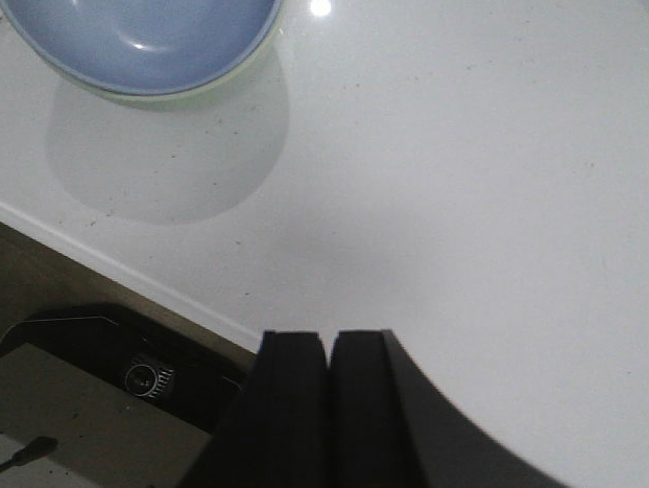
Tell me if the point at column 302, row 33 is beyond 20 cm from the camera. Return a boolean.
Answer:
True
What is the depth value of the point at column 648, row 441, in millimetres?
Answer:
Around 285 mm
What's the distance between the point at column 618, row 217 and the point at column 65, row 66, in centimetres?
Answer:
Around 30.4 cm
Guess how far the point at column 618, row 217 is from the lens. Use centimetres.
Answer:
Around 30.2 cm
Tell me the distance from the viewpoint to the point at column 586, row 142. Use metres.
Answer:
Around 0.307 m
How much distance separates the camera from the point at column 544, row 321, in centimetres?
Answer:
Around 29.2 cm
